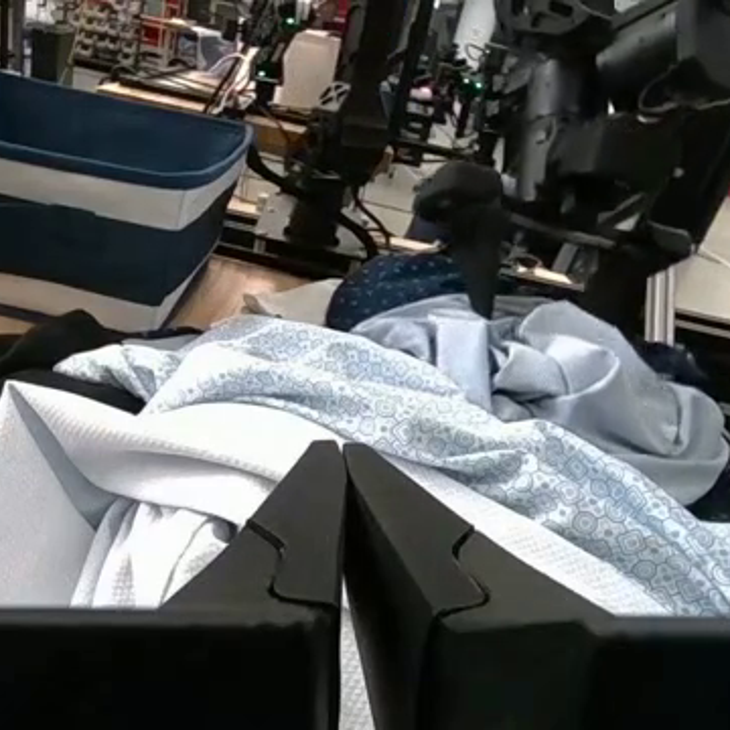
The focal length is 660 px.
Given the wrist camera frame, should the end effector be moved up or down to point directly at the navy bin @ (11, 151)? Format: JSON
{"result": "up"}

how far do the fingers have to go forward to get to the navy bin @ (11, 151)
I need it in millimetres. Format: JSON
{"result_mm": 347}

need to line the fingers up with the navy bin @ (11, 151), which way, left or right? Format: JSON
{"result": "left"}

